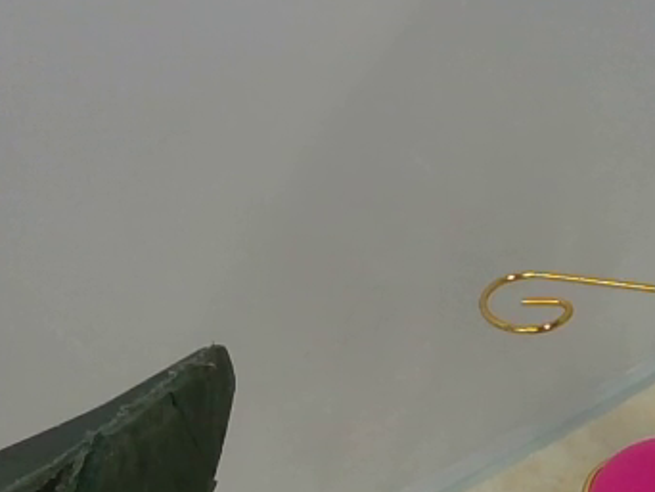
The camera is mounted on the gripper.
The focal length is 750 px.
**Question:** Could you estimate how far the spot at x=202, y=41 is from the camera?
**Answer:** Maybe 427 millimeters.

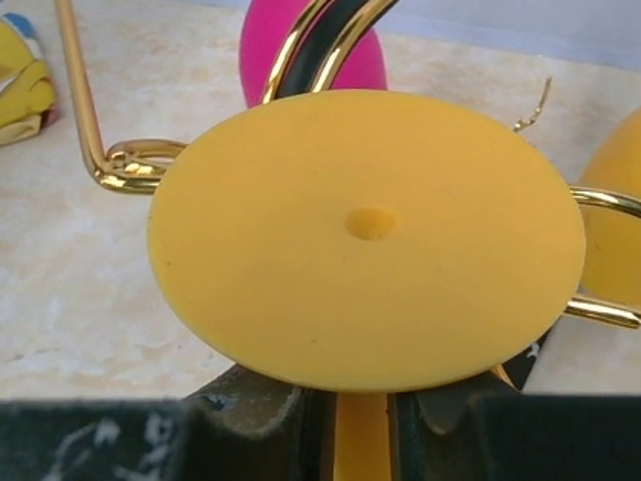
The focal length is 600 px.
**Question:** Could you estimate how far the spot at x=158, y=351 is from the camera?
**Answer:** Maybe 438 millimeters.

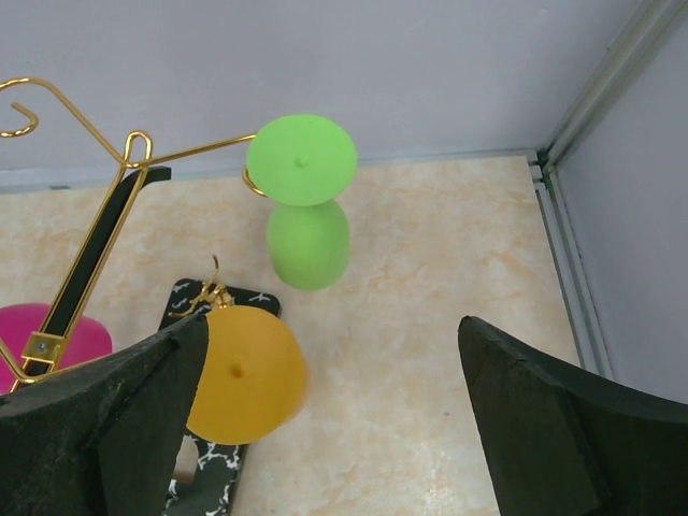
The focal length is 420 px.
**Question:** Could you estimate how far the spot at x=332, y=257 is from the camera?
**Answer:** Maybe 382 millimeters.

